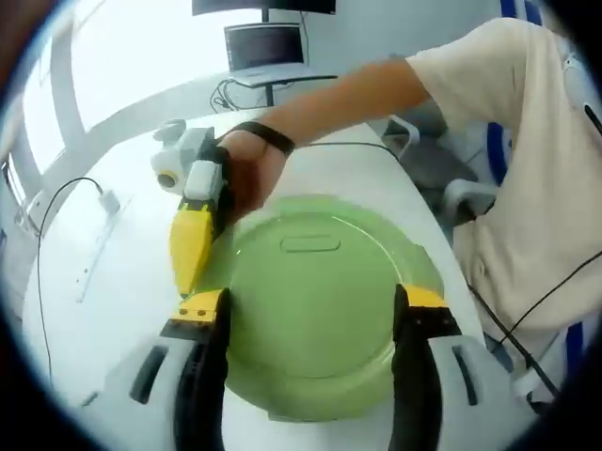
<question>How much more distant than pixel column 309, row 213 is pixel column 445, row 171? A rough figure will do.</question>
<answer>0.66 m</answer>
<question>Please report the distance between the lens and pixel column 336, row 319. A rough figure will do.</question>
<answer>0.11 m</answer>
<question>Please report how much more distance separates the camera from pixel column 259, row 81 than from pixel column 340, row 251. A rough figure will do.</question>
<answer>0.37 m</answer>
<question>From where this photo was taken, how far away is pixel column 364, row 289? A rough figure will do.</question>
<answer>0.12 m</answer>
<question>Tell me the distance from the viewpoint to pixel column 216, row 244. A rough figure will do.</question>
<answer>0.15 m</answer>
